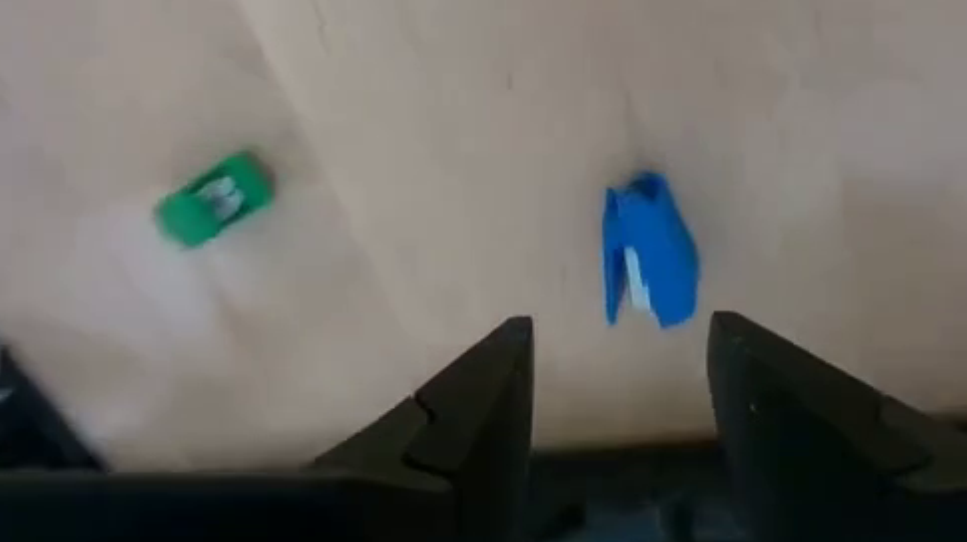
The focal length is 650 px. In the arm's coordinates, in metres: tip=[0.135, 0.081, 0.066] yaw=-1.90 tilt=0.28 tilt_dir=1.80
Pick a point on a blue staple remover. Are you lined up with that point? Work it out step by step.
Blue staple remover: at (644, 256)
Spot straight below the gripper: (660, 182)
Offset right in the image ≈ -0.002 m
Offset up in the image ≈ -0.016 m
Image right, in the arm's axes = (cos(yaw), sin(yaw)) = (cos(-1.90), sin(-1.90)) = (-0.323, -0.946)
Image up, in the arm's axes = (-sin(yaw), cos(yaw)) = (0.946, -0.323)
Move = offset right × image right + offset up × image up = -0.002 × (-0.323, -0.946) + (-0.016) × (0.946, -0.323) = (-0.014, 0.007) m
New position = tip + move = (0.135, 0.081) + (-0.014, 0.007) = (0.121, 0.088) m
Length of the move = √((-0.014)² + 0.007²) = 0.016 m
Lined up (within 0.02 m)? 0.016 < 0.02, so yes
